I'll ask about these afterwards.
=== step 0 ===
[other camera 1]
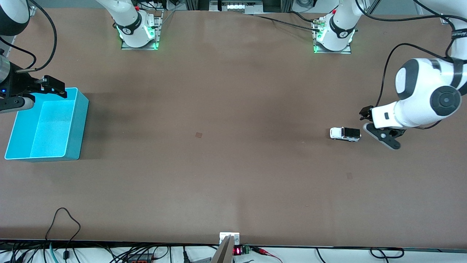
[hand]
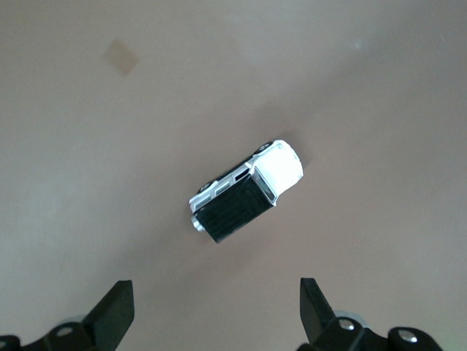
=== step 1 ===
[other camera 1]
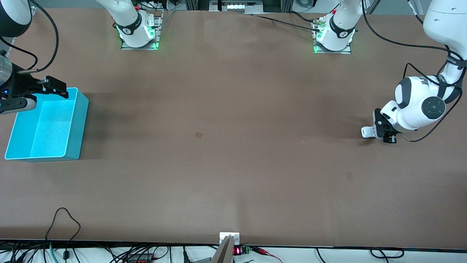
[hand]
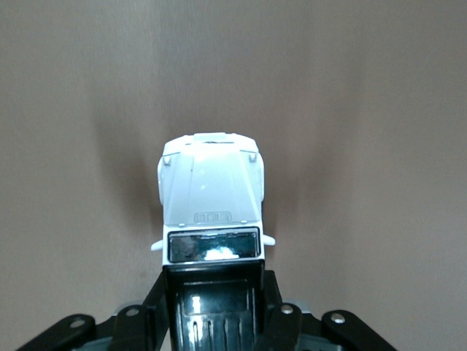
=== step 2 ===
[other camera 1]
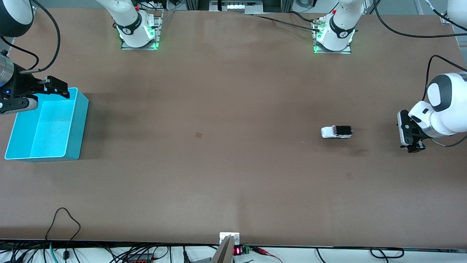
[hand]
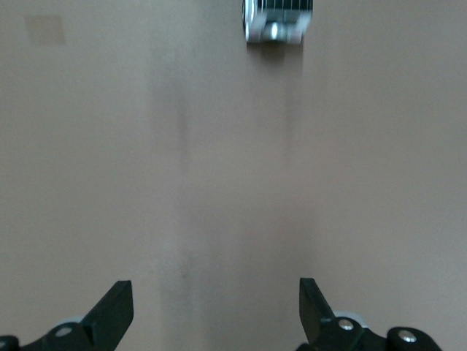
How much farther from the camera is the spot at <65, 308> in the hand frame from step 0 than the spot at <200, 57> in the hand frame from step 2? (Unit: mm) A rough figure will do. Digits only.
101
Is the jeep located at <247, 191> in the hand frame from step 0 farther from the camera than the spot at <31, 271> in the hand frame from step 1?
Yes
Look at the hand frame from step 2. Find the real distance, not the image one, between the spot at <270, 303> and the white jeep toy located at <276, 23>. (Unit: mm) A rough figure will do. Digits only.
264
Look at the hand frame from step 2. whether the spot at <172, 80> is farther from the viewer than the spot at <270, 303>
No
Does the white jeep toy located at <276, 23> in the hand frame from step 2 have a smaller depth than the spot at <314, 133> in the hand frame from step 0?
Yes
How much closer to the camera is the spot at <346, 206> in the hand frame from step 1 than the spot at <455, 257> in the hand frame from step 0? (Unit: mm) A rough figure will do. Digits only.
208
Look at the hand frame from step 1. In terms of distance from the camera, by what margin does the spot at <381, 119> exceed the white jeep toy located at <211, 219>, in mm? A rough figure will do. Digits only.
35
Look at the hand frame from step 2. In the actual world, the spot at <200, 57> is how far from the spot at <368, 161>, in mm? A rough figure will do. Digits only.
191
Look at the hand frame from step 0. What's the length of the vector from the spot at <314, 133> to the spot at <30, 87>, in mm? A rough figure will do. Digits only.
300
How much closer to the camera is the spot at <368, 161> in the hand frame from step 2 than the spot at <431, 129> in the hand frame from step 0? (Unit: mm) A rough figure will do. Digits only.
44
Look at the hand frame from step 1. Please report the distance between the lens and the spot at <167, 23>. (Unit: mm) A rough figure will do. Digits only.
141
